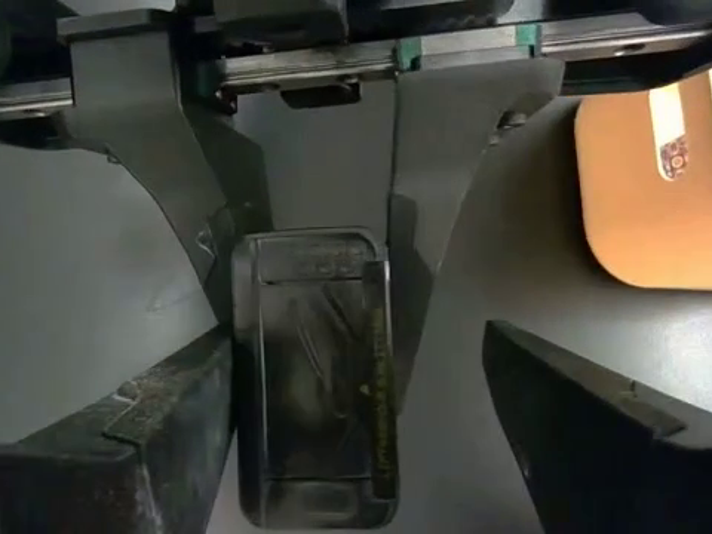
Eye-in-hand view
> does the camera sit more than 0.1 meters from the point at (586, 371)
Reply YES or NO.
NO.
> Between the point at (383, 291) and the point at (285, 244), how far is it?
Approximately 0.02 meters.
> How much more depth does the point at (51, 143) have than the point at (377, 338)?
Approximately 0.04 meters.
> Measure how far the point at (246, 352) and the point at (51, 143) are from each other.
Approximately 0.10 meters.
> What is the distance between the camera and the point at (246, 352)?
Approximately 0.10 meters.
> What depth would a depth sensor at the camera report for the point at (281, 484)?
Approximately 0.10 meters.
